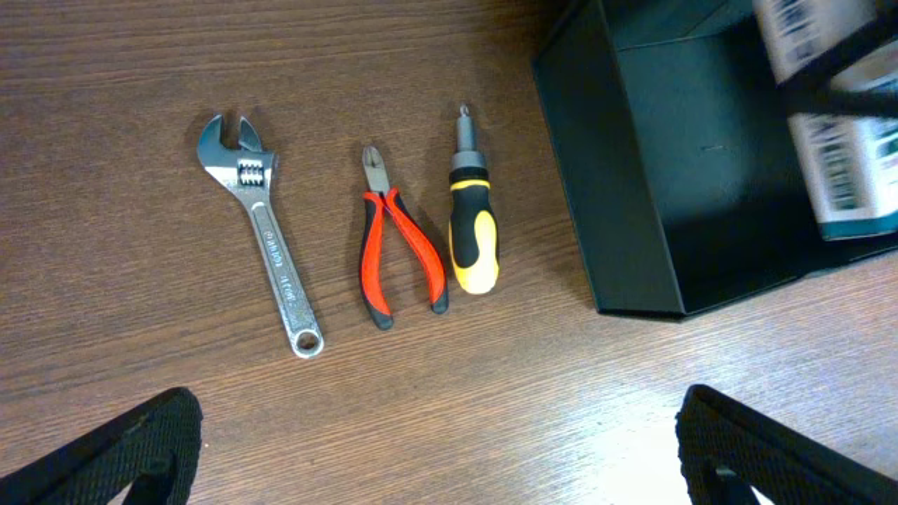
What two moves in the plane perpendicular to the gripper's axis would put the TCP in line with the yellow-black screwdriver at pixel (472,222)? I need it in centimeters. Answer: Go 1.3 cm to the right and 3.0 cm down.
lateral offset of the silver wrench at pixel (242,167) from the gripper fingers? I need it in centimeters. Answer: It comes to 11.9 cm to the left.
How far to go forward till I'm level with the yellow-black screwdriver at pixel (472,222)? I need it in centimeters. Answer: Still 17.9 cm.
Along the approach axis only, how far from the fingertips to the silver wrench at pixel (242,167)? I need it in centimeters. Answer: Around 18.4 cm to go.
